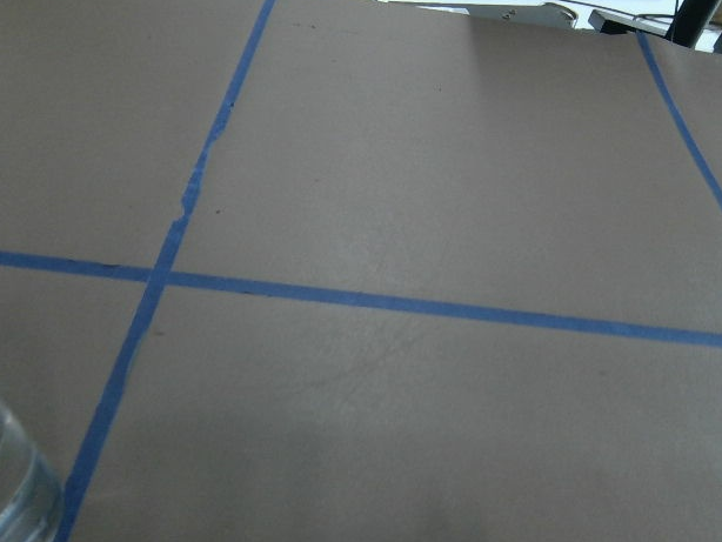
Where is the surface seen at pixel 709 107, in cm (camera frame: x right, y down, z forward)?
(34.0, -15.9, 52.4)

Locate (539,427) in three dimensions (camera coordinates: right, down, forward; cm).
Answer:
(9.4, 8.2, 28.5)

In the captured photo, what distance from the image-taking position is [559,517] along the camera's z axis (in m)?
0.26

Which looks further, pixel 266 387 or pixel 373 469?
pixel 266 387

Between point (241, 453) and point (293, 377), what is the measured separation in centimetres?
4.6

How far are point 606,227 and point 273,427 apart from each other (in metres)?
0.28

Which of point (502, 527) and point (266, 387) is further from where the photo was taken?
point (266, 387)

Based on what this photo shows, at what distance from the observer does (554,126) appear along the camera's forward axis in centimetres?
47.0

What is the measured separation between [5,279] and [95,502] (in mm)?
144

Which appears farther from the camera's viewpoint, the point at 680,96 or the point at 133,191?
the point at 680,96

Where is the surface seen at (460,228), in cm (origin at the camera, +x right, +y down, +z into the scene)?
(6.9, -2.9, 37.4)

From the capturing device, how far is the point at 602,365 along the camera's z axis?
31.6cm

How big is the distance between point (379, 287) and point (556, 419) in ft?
0.41

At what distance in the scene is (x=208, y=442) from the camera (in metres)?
0.26

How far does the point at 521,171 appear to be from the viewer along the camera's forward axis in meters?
0.42

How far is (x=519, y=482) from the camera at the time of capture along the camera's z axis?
0.27 metres

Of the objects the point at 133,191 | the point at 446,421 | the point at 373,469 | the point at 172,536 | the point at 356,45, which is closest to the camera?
the point at 172,536

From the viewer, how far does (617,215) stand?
1.327ft

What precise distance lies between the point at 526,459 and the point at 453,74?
0.36m

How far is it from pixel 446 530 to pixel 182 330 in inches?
6.60

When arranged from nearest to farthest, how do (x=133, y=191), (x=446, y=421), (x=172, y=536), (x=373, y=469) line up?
(x=172, y=536)
(x=373, y=469)
(x=446, y=421)
(x=133, y=191)

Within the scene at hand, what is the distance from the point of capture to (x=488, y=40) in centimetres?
55.6

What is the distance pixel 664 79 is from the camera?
0.55 metres
